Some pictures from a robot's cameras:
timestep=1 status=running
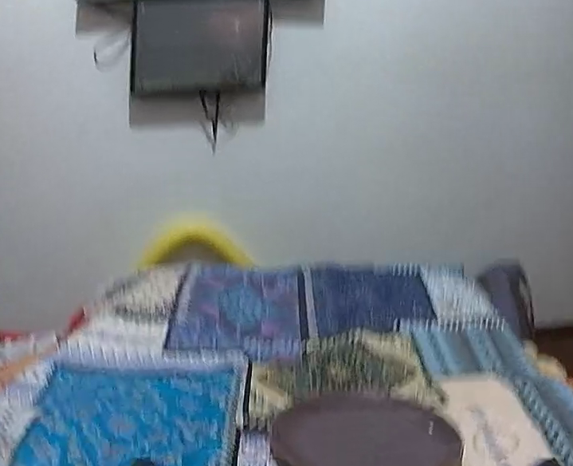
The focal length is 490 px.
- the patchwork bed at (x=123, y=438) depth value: 45 cm
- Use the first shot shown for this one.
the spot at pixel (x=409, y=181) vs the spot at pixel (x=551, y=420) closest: the spot at pixel (x=551, y=420)
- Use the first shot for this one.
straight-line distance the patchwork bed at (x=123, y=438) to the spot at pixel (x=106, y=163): 115 cm
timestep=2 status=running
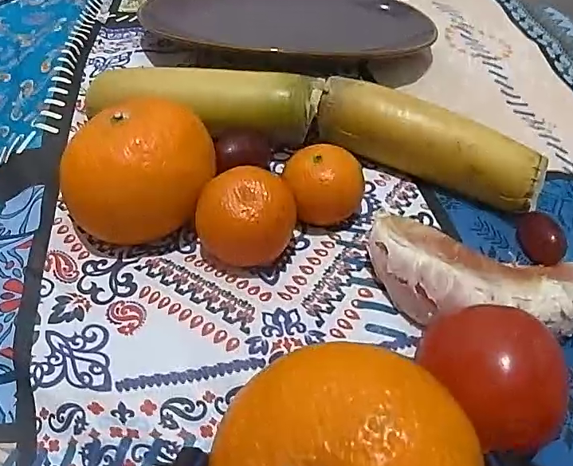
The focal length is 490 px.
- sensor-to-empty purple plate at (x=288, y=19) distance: 33 cm
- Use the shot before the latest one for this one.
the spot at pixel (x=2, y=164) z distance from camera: 137 cm
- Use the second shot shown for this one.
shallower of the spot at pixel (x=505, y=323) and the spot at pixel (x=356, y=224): the spot at pixel (x=505, y=323)
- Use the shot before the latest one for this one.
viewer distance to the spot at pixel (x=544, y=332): 188 cm
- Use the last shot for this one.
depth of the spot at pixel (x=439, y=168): 21 cm
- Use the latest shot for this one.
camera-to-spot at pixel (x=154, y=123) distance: 18 cm
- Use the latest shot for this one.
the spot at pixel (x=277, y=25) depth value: 32 cm
